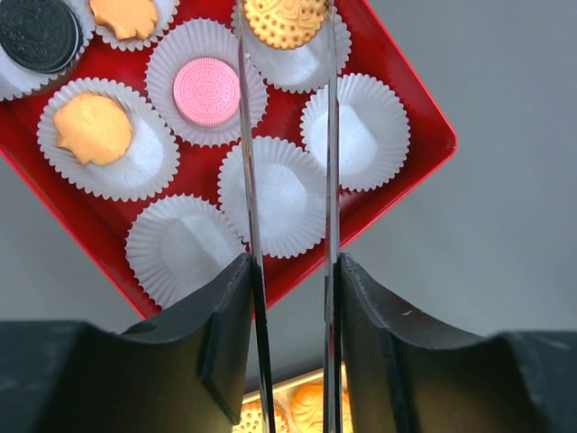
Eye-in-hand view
Which side of centre, left or right, is the only one the black cookie at 41,32 is present in? -> Left
A cursor meant for the pink cookie at 207,85 was placed on the black cookie at 41,32 by mistake. Which direction, as seen in this photo, corrects it: left or right? -> Right
Which word wrongly describes where the round tan cookie at 93,125 is relative to the pink cookie at 207,85, left or right? -> Right
